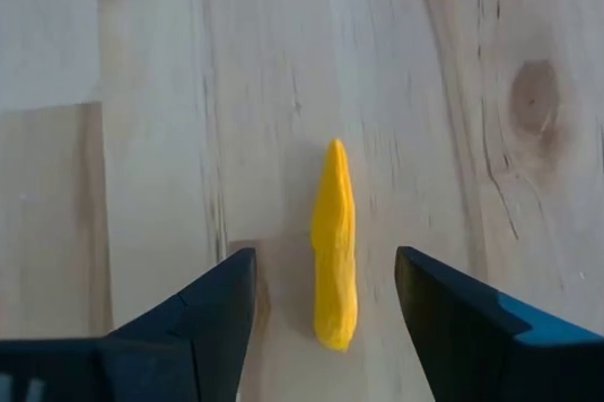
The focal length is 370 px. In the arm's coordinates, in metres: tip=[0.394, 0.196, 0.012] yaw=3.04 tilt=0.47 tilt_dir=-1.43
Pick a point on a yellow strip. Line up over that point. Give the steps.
Yellow strip: pixel (334, 250)
Where the gripper would land: (329, 261)
Offset right in the image: about 0.002 m
Offset up in the image: about 0.004 m
Image right, in the arm's axes = (cos(yaw), sin(yaw)) = (cos(3.04), sin(3.04)) = (-0.995, 0.101)
Image up, in the arm's axes = (-sin(yaw), cos(yaw)) = (-0.101, -0.995)
Move = offset right * image right + offset up * image up = 0.002 * (-0.995, 0.101) + 0.004 * (-0.101, -0.995) = (-0.002, -0.004) m
New position = tip + move = (0.394, 0.196) + (-0.002, -0.004) = (0.392, 0.192) m
Distance to move = sqrt((-0.002)^2 + (-0.004)^2) = 0.004 m
Already lined up (within 0.02 m)? 0.004 < 0.02, so yes
